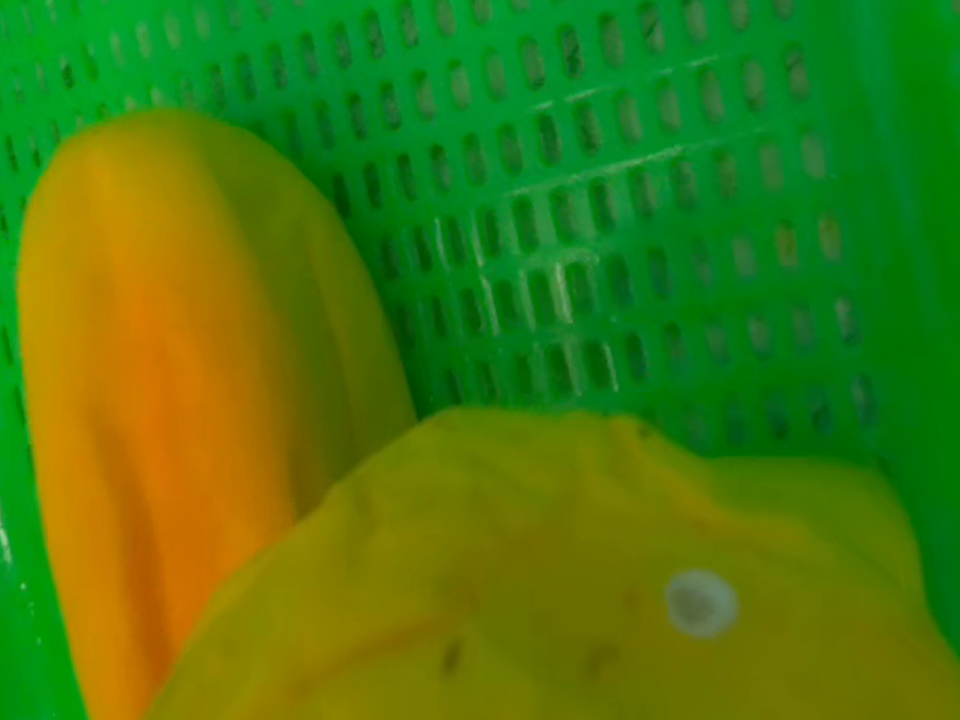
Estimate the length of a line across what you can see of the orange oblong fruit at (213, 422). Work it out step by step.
Physical span ≈ 5.4 cm
Edges: (35, 463), (404, 379)
Span in the image = sqrt((404 - 35)^2 + (463 - 379)^2) = 378 px
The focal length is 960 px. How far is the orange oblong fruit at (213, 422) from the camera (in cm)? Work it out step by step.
Depth = focal length * physical span / span in the image = 960 * 5.4 / 378 = 13.7 cm
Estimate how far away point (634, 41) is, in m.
0.151
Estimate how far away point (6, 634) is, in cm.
20.3
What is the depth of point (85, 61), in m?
0.186
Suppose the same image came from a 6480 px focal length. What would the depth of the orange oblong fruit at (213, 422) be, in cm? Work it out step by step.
Depth = focal length * physical span / span in the image = 6480 * 5.4 / 378 = 92.6 cm
